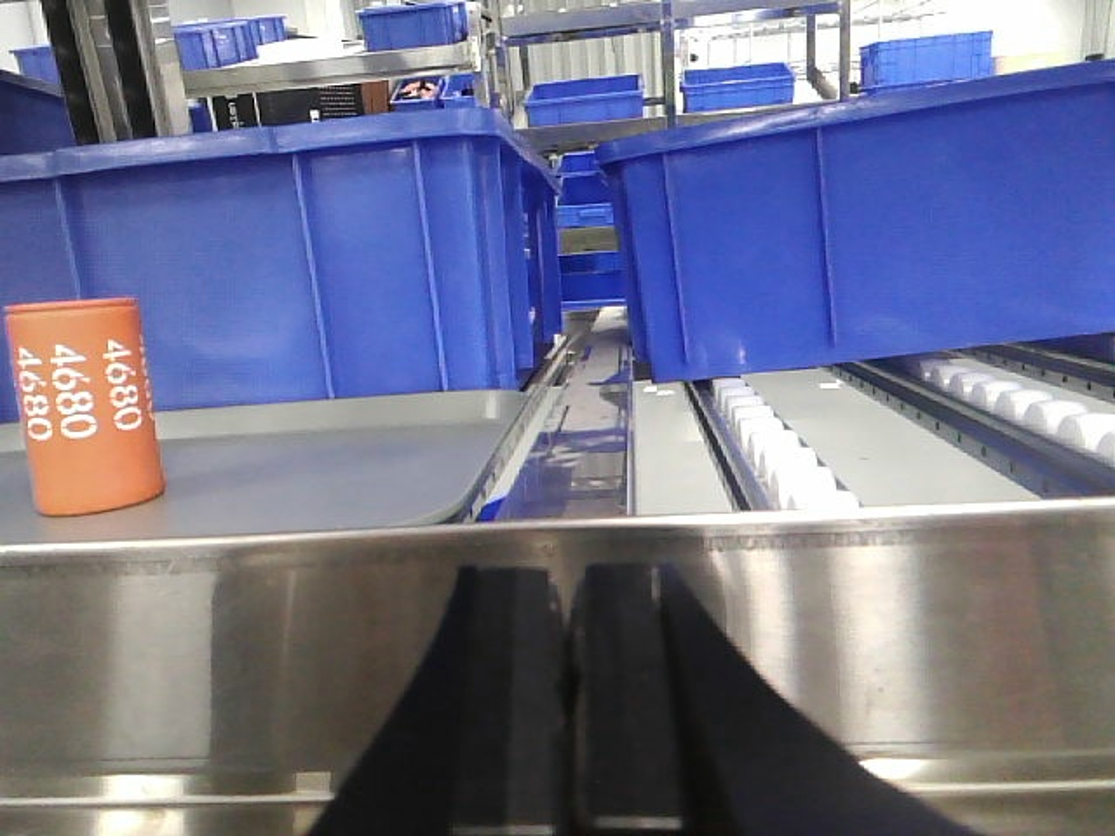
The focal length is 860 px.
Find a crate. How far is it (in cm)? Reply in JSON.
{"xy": [931, 218], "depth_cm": 57.2}
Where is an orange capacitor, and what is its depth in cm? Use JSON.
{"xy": [79, 366], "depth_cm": 34.0}
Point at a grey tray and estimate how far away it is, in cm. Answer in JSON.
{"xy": [354, 457], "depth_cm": 41.2}
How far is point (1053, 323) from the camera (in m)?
0.573
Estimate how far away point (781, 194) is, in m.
0.588
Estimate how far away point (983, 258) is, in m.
0.572
